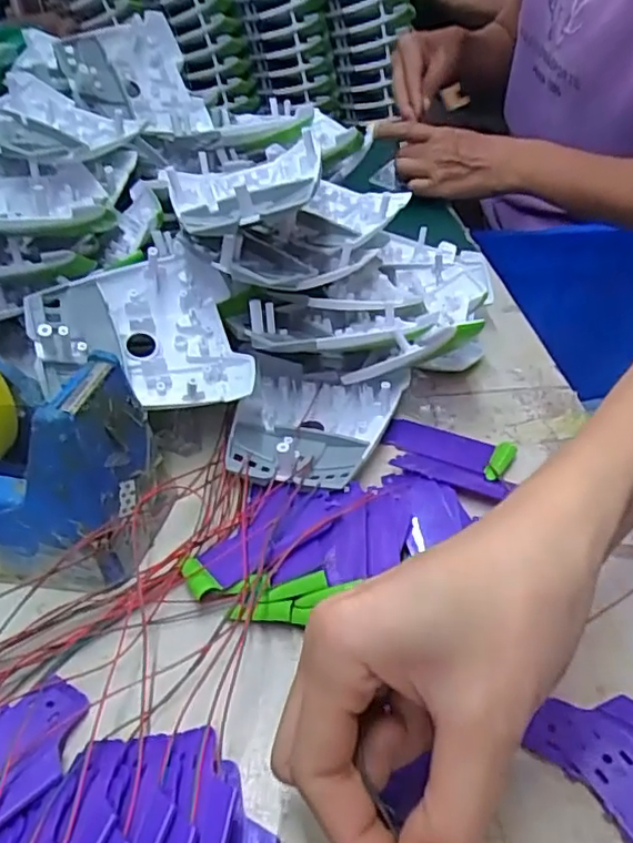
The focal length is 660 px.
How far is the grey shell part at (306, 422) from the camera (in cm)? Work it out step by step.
Edges: (226, 468), (410, 370)
Physical size ≈ 11.7 cm
Size in the image = sqrt((410 - 226)^2 + (468 - 370)^2) = 208 px
Distance = focal length * physical size / size in the image = 660 * 11.7 / 208 = 37.1 cm
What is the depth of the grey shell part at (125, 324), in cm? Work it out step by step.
Edges: (35, 356), (251, 356)
Physical size ≈ 11.7 cm
Size in the image = 251 - 35 = 216 px
Distance = focal length * physical size / size in the image = 660 * 11.7 / 216 = 35.7 cm
